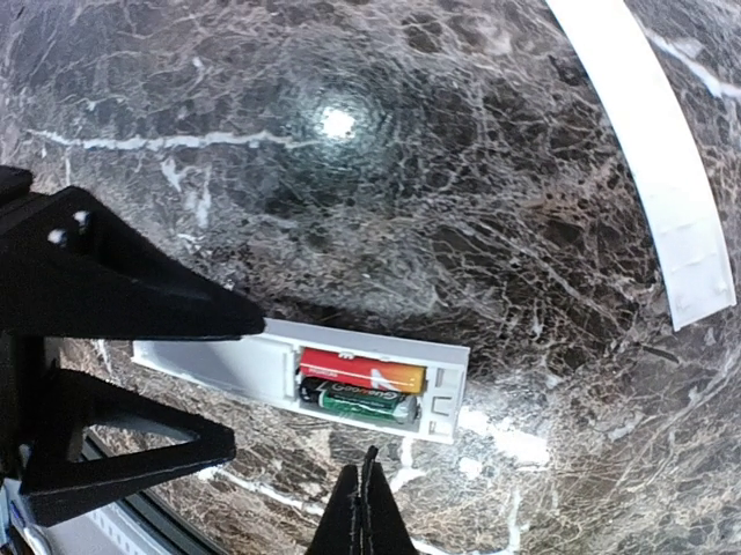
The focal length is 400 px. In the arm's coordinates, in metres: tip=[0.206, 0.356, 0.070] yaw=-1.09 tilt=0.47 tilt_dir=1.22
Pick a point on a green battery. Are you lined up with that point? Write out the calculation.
Green battery: at (338, 398)
Where the gripper would land: (394, 424)
Gap right in the picture: about -0.019 m
Gap up in the picture: about 0.007 m
Picture right, in the arm's axes = (cos(yaw), sin(yaw)) = (cos(-1.09), sin(-1.09)) = (0.462, -0.887)
Picture up, in the arm's axes = (-sin(yaw), cos(yaw)) = (0.887, 0.462)
Move = gap right * picture right + gap up * picture up = -0.019 * (0.462, -0.887) + 0.007 * (0.887, 0.462) = (-0.003, 0.020) m
New position = tip + move = (0.206, 0.356) + (-0.003, 0.020) = (0.203, 0.376) m
Length of the move = sqrt((-0.003)^2 + 0.020^2) = 0.02022 m
Lined up (within 0.02 m)? 0.02022 >= 0.02, so no
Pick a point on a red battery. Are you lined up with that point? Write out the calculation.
Red battery: at (366, 372)
Where the gripper would land: (394, 424)
Gap right in the picture: about -0.010 m
Gap up in the picture: about 0.018 m
Picture right, in the arm's axes = (cos(yaw), sin(yaw)) = (cos(-1.09), sin(-1.09)) = (0.462, -0.887)
Picture up, in the arm's axes = (-sin(yaw), cos(yaw)) = (0.887, 0.462)
Move = gap right * picture right + gap up * picture up = -0.010 * (0.462, -0.887) + 0.018 * (0.887, 0.462) = (0.011, 0.017) m
New position = tip + move = (0.206, 0.356) + (0.011, 0.017) = (0.217, 0.373) m
Length of the move = sqrt(0.011^2 + 0.017^2) = 0.02025 m
Lined up (within 0.02 m)? 0.02025 >= 0.02, so no
